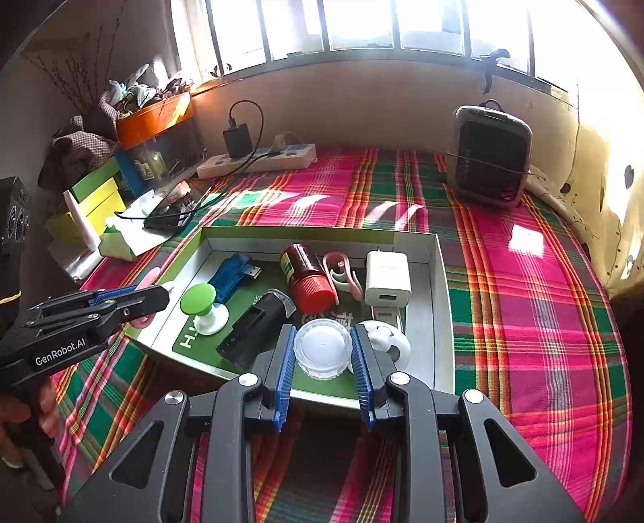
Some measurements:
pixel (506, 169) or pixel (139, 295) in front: pixel (139, 295)
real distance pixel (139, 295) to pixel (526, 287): 33.0 cm
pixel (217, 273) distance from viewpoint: 22.3 cm
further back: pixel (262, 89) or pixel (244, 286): pixel (262, 89)
